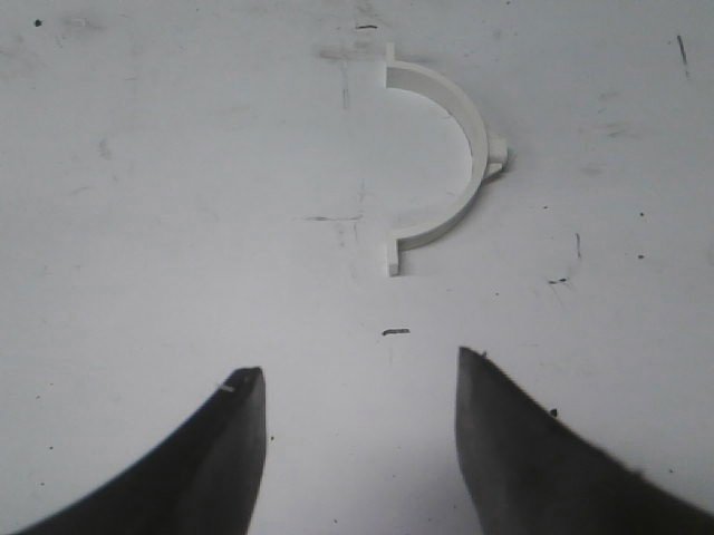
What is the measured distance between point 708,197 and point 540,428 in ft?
1.027

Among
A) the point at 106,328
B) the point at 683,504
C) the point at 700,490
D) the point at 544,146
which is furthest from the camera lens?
the point at 544,146

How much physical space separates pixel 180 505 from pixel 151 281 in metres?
0.276

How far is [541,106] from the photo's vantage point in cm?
35.7

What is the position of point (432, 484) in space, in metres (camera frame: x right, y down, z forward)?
(0.040, 0.117, 0.283)

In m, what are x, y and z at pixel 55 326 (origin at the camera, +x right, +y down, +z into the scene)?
(-0.171, 0.041, 0.318)

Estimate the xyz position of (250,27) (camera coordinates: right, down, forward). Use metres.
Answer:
(-0.072, -0.159, 0.387)

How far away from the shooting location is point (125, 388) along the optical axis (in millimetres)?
304

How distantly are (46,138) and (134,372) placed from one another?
170mm

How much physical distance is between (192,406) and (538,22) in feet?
1.089

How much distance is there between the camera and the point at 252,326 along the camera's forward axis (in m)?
0.314

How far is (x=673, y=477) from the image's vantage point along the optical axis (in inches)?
11.03

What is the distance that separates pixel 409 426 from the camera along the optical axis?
292 mm

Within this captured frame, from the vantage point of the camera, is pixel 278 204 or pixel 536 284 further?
pixel 278 204

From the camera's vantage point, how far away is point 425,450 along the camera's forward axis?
11.34 inches

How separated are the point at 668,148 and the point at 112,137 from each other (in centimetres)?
35.2

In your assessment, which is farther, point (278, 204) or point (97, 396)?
point (278, 204)

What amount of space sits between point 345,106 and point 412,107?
0.044 m

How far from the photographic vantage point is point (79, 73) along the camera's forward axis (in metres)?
0.377

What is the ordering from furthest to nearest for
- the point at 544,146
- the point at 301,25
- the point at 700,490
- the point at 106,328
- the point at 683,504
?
1. the point at 301,25
2. the point at 544,146
3. the point at 106,328
4. the point at 700,490
5. the point at 683,504

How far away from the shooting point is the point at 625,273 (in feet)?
1.039

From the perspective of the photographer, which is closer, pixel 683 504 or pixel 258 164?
pixel 683 504

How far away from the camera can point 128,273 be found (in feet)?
1.074
